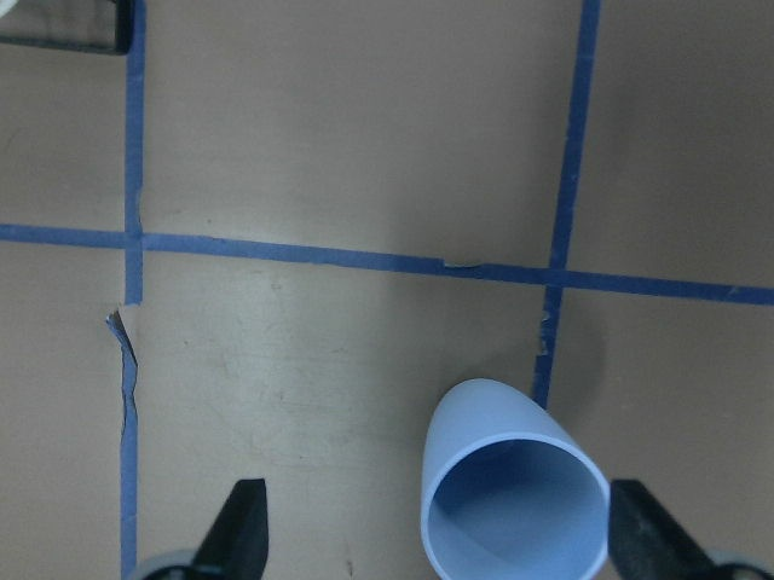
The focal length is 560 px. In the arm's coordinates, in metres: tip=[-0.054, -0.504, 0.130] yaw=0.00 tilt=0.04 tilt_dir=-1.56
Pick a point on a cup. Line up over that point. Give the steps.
Cup: at (515, 494)
Where the gripper would land: (413, 347)
Offset right in the image ~ 0.053 m
Offset up in the image ~ -0.074 m
Image right, in the arm's axes = (cos(yaw), sin(yaw)) = (cos(0.00), sin(0.00)) = (1.000, 0.000)
Image up, in the arm's axes = (-sin(yaw), cos(yaw)) = (0.000, 1.000)
Move = offset right * image right + offset up * image up = 0.053 * (1.000, 0.000) + (-0.074) * (0.000, 1.000) = (0.053, -0.074) m
Target = tip + move = (-0.054, -0.504) + (0.053, -0.074) = (-0.001, -0.578) m
Length of the move = sqrt(0.053**2 + (-0.074)**2) = 0.091 m
Lined up before moving (within 0.02 m)? 0.091 >= 0.02, so no
